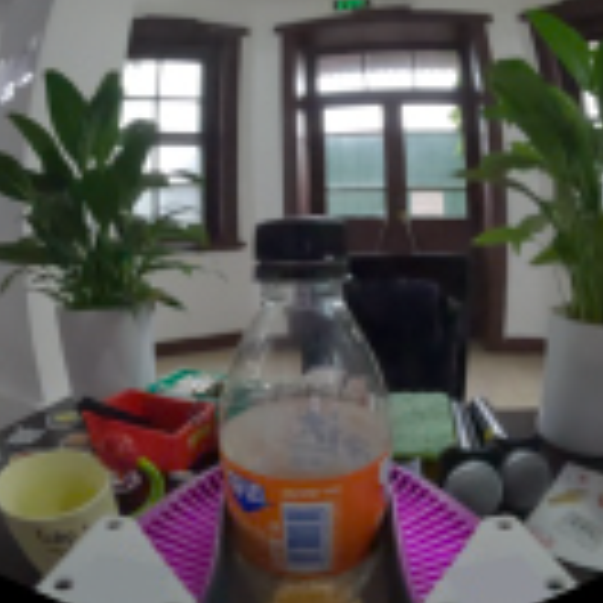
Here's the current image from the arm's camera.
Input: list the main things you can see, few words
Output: bottle, cup, red tray, potted plants, chair, window, doors
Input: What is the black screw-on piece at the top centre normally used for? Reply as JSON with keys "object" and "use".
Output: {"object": "bottle cap", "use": "sealing the bottle so the drink doesn't spill"}
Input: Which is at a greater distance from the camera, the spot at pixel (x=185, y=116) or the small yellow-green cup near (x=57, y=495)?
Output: The spot at pixel (x=185, y=116)
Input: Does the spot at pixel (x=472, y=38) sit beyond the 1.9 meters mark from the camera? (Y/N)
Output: Y
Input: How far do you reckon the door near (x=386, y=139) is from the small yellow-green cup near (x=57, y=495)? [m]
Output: ~3.61 meters
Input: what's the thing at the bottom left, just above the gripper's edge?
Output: It's a pale yellow-green cup with dark writing on it.
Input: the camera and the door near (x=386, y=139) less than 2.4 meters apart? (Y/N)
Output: N
